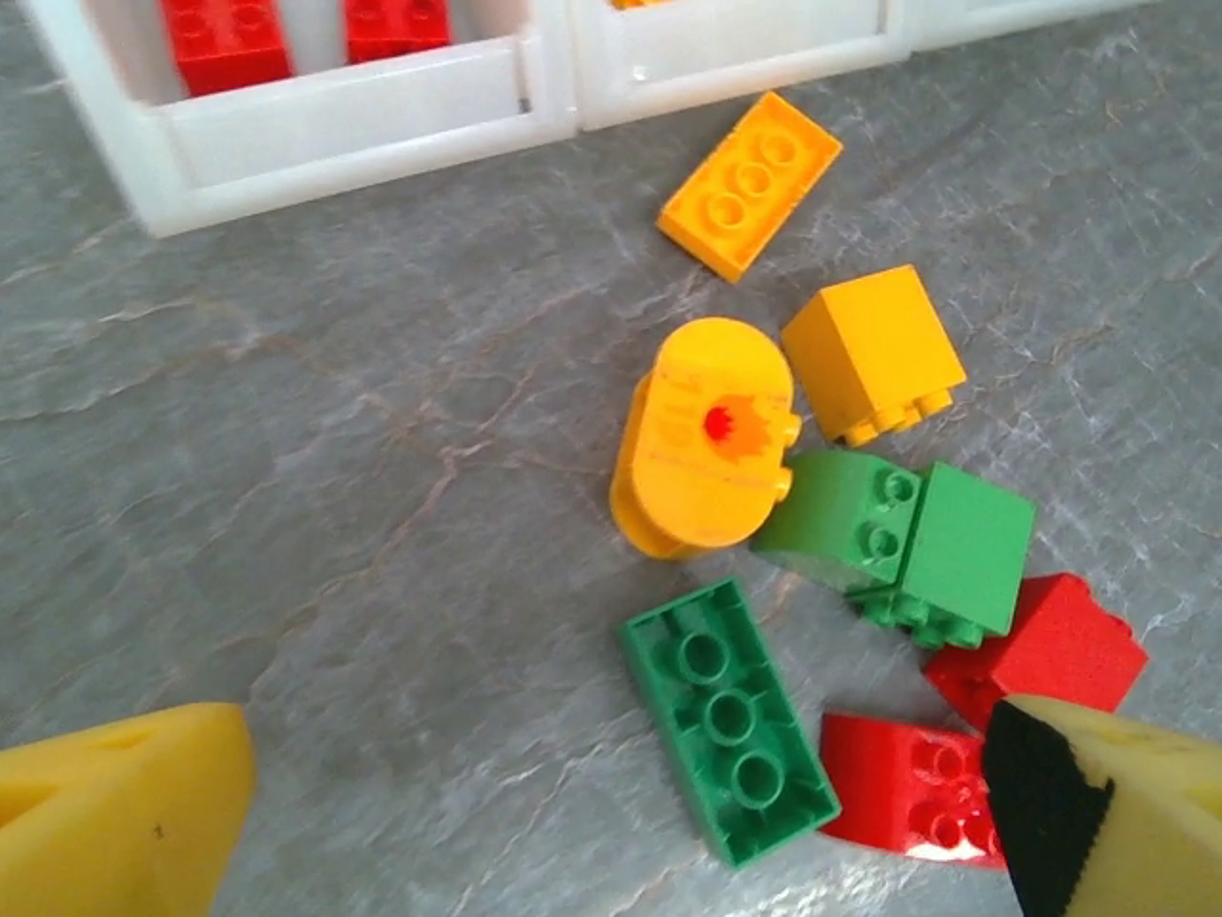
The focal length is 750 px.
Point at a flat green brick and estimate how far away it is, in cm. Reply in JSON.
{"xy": [730, 719], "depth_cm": 19.1}
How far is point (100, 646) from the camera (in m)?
0.187
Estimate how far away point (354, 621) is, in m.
0.199
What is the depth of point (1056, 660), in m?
0.196
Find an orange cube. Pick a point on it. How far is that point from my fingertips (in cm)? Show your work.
Where the fingertips would meet: at (611, 738), depth ≈ 9.4 cm
Orange cube: at (873, 352), depth ≈ 21.0 cm
Ahead = object depth - fingertip depth = 21.0 - 9.4 = 11.6 cm
Right of the fingertips ≈ 7.5 cm
Down from the fingertips ≈ -6.5 cm
Distance = sqrt(ahead^2 + right^2 + down^2) = sqrt(11.6^2 + 7.5^2 + (-6.5)^2) = 15.3 cm
